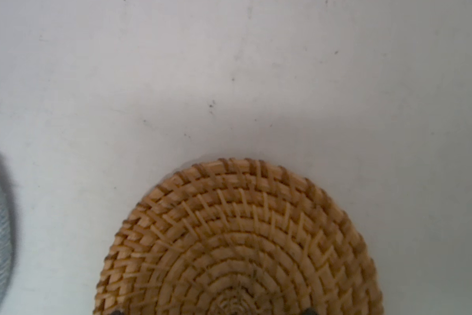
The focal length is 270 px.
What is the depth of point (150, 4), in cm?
10.4
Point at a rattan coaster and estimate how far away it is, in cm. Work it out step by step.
Position in the image: (238, 225)
Edge pixels: (97, 285), (378, 285)
Size in the image = 378 - 97 = 281 px
Real size ~ 10.2 cm
Depth = focal length * real size / size in the image = 270 * 10.2 / 281 = 9.8 cm
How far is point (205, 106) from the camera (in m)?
0.10
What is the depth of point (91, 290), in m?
0.10
